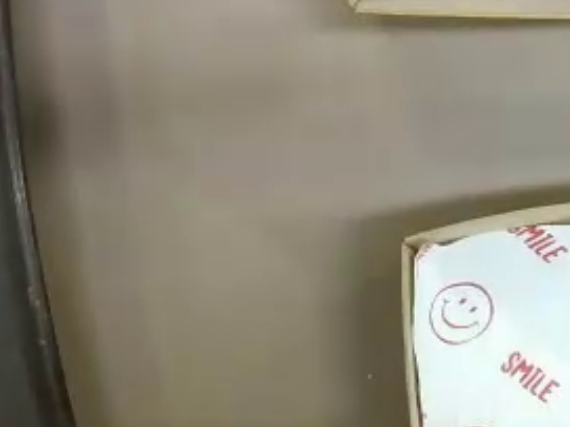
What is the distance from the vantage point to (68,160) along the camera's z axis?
0.201m

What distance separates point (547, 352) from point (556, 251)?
30 mm

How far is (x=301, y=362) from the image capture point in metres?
0.207

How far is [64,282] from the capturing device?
205mm

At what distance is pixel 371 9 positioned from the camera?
174 mm

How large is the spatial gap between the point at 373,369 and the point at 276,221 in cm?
4.9

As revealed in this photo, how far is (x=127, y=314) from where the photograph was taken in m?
0.205

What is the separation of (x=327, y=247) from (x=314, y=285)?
0.035 ft

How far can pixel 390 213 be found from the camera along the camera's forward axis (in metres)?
0.203

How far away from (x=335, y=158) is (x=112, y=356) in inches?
3.21

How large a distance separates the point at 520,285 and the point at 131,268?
0.350 ft

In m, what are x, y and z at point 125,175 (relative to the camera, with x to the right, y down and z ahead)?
(-0.043, -0.011, 0.202)

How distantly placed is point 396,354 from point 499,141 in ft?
0.214

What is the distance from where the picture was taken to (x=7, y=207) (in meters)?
0.198

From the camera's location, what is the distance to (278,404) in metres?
0.208

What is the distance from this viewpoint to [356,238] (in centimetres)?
20.3

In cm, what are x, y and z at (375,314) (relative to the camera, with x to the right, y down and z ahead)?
(2.5, 2.7, 20.6)

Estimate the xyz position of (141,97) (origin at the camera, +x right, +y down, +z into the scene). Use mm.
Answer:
(-38, -31, 200)
